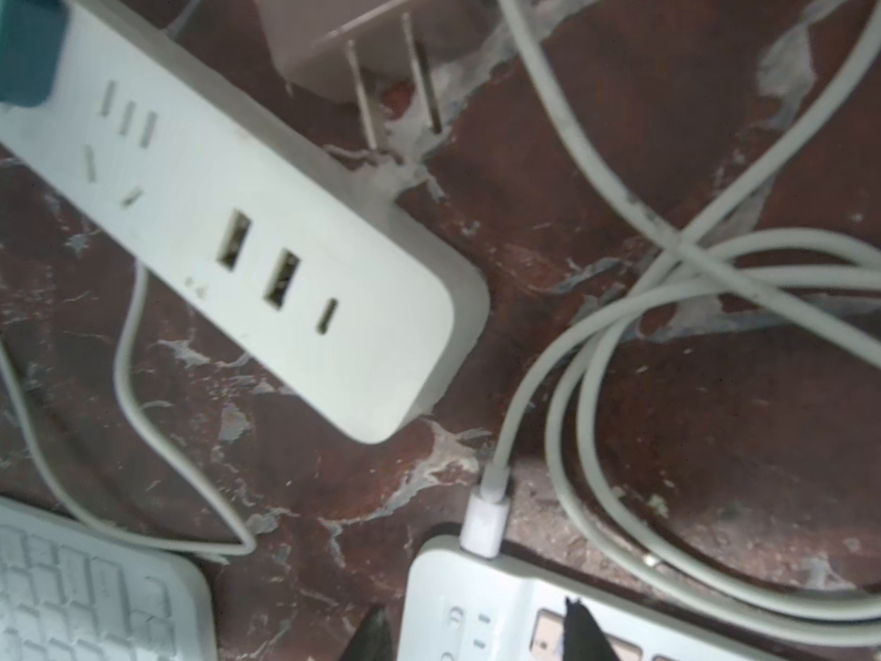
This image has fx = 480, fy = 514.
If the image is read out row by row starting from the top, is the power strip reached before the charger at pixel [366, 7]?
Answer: no
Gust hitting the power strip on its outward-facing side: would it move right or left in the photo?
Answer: right
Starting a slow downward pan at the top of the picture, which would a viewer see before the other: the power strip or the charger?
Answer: the charger
